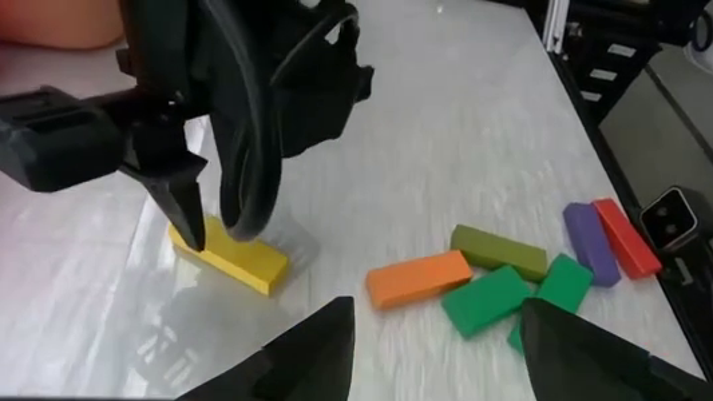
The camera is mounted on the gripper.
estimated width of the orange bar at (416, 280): 3 centimeters
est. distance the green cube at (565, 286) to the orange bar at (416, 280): 11 centimeters
